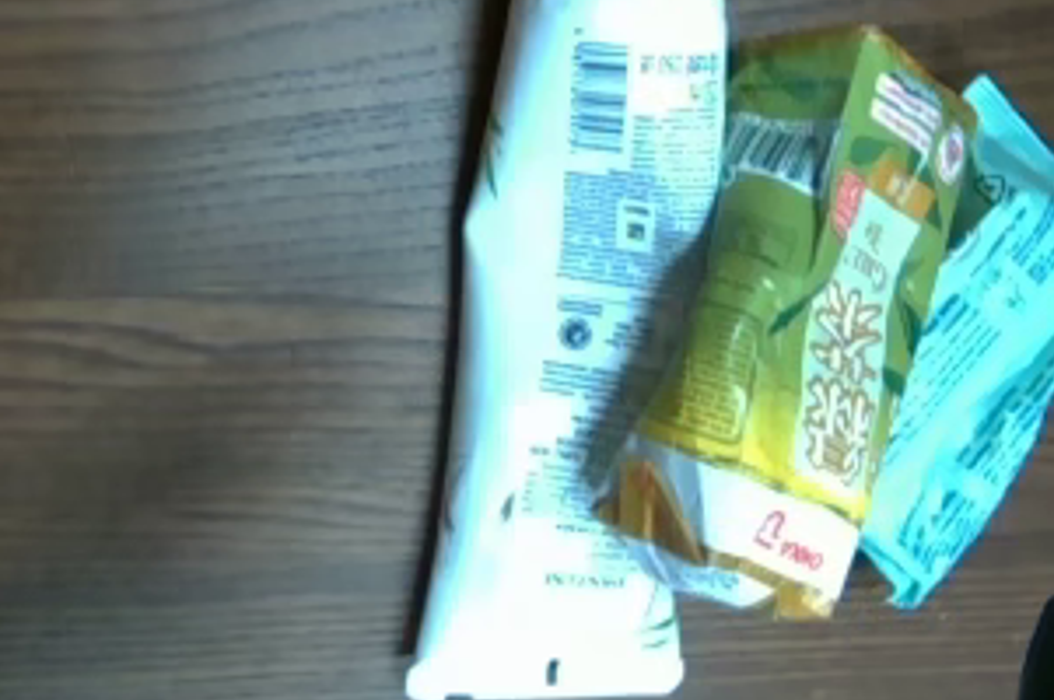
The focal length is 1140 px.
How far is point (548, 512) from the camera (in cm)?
28.0
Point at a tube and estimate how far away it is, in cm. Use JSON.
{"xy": [548, 624], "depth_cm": 28.6}
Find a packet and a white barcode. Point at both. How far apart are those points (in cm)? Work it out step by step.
Packet: at (758, 442), depth ≈ 24.3 cm
White barcode: at (600, 57), depth ≈ 25.7 cm
Difference across the image ≈ 9.0 cm
Depth difference = 25.7 − 24.3 = 1.4 cm
Straight-line distance = √(difference across the image² + depth difference²) = √(9.0² + 1.4²) = 9.1 cm
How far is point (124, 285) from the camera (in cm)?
28.3
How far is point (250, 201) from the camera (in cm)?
28.6
